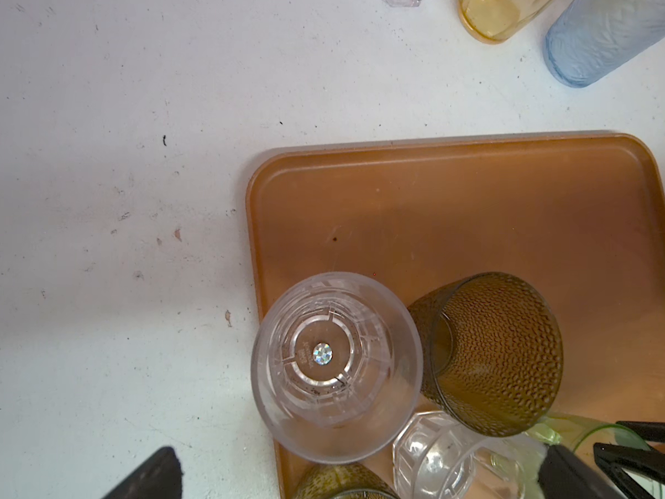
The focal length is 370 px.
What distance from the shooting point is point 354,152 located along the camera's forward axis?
28.6cm

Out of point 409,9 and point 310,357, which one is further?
point 409,9

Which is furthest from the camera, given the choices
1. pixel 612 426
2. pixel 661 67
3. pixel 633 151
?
pixel 661 67

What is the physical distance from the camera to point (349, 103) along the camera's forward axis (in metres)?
0.304

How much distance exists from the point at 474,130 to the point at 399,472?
26.3 cm

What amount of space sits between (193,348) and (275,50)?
0.715 ft

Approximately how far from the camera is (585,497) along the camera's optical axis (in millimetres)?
69

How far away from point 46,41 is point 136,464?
0.270 metres

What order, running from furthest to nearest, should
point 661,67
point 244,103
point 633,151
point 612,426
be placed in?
point 661,67 → point 633,151 → point 244,103 → point 612,426

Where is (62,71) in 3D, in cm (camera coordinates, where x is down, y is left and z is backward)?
(-11.2, 18.2, -27.1)

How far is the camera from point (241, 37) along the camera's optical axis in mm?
297

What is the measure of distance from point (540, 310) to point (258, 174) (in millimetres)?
197

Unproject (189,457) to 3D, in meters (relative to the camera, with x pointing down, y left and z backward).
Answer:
(0.125, 0.090, -0.243)

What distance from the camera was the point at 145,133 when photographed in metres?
0.273

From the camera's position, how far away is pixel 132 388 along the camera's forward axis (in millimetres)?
245

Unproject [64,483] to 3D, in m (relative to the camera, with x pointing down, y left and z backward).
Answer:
(0.130, 0.158, -0.231)

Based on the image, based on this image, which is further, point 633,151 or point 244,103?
point 633,151

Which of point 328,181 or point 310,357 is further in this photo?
point 328,181

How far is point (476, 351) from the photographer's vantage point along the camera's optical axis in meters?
0.248

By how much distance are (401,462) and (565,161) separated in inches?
11.05

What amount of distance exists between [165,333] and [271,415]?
0.379 feet

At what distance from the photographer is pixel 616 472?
0.677ft

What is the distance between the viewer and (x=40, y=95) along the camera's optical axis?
266mm
